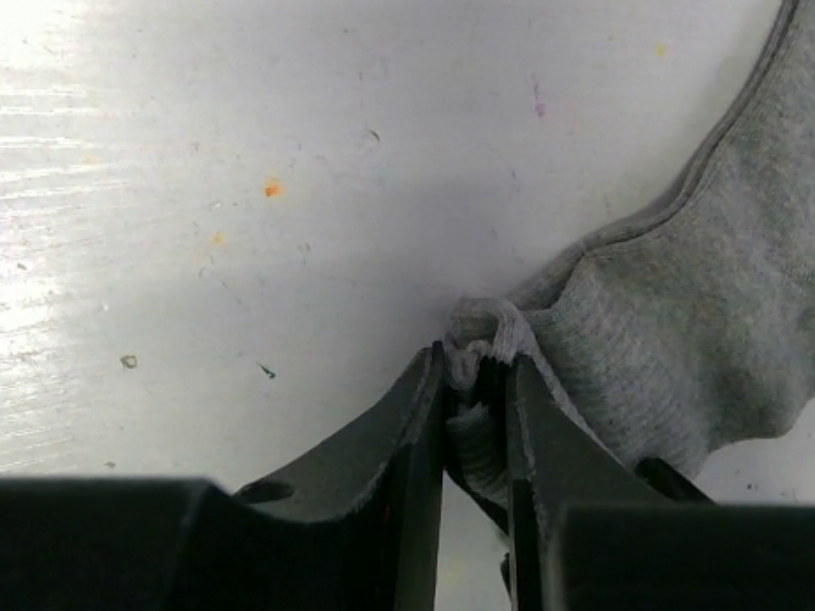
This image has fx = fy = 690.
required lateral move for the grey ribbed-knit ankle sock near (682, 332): right
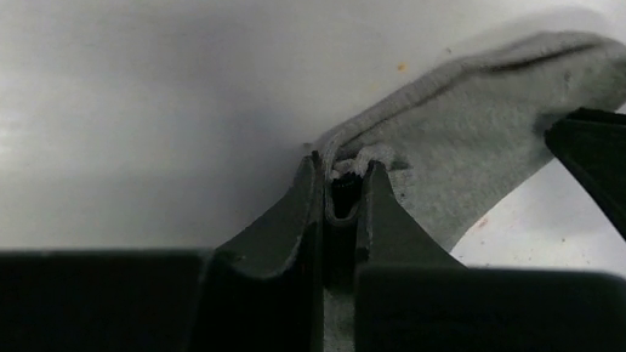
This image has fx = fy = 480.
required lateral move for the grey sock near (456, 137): right
